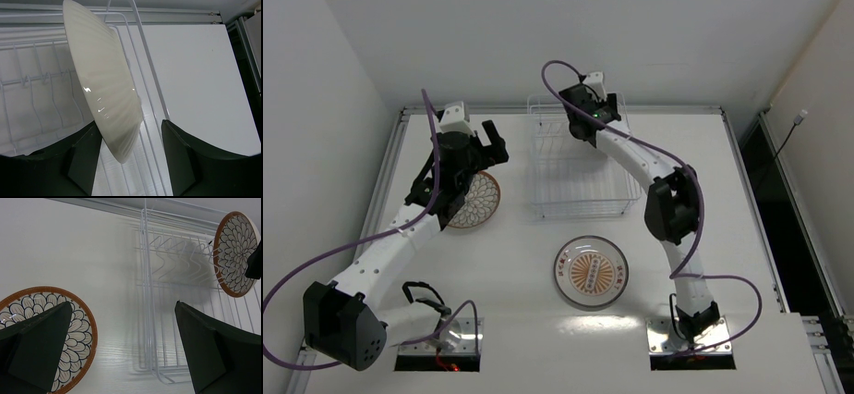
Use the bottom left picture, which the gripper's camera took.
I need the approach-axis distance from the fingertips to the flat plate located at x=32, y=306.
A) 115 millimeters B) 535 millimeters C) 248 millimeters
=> A
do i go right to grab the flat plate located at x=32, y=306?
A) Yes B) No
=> B
